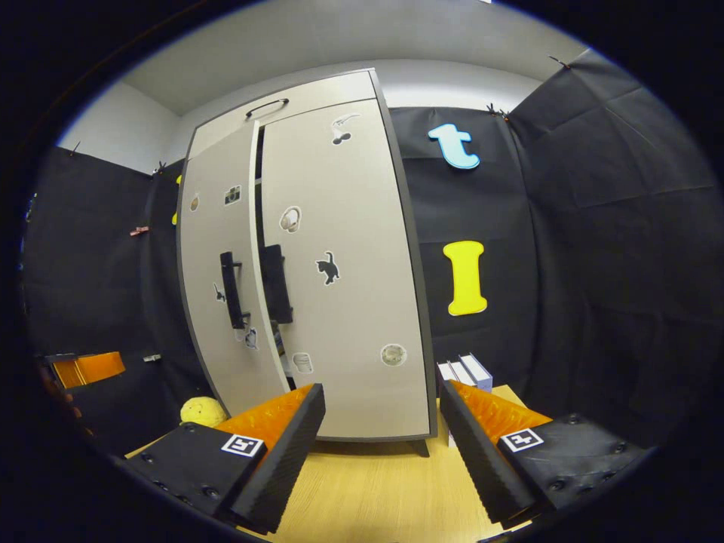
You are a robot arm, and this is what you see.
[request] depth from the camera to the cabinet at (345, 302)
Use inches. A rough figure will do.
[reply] 15in.
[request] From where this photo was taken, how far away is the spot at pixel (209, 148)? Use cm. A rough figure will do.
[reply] 40cm.
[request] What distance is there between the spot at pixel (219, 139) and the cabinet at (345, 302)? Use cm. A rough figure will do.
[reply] 55cm.
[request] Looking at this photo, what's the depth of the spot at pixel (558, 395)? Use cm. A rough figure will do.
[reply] 60cm.
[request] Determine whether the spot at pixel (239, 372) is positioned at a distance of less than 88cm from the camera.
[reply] Yes.
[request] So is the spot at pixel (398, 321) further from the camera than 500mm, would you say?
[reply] No.
